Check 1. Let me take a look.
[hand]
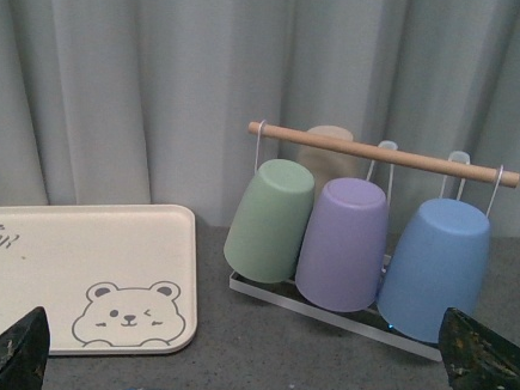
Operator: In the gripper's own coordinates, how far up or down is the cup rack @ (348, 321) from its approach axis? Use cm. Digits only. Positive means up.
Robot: -26.5
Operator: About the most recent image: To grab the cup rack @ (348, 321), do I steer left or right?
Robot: right
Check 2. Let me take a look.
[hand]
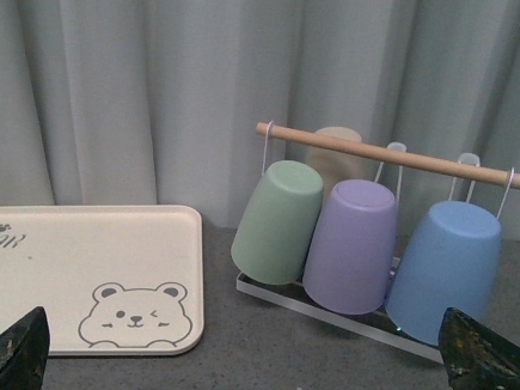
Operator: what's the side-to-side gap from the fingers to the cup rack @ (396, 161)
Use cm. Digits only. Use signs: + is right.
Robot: 18.0
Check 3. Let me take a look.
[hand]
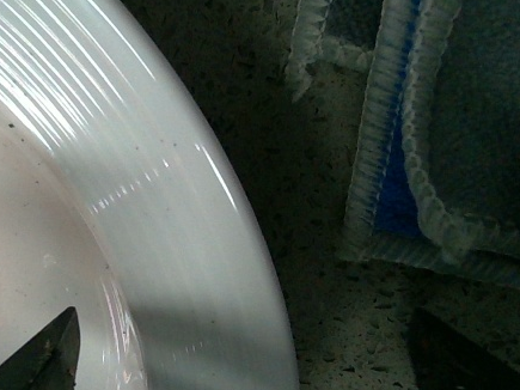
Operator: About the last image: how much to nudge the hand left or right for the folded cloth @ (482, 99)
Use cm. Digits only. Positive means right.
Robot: 3.9
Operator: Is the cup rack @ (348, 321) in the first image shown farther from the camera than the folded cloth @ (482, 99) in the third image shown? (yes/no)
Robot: yes
